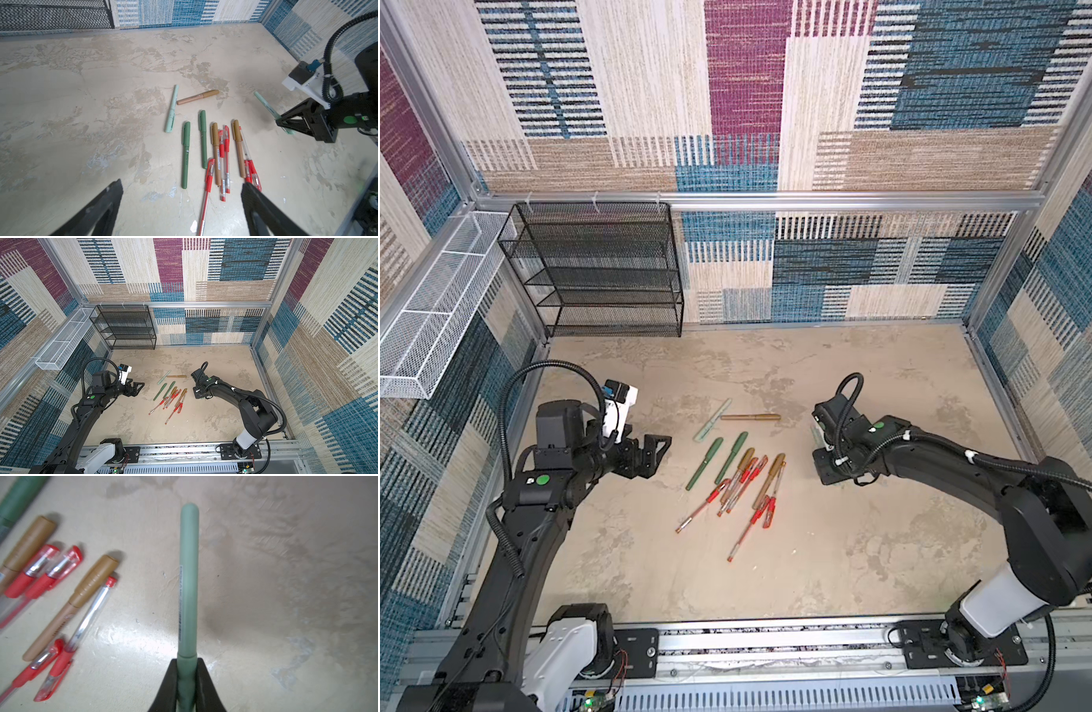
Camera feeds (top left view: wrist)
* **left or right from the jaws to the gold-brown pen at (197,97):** right
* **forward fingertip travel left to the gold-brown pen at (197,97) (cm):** 29.3
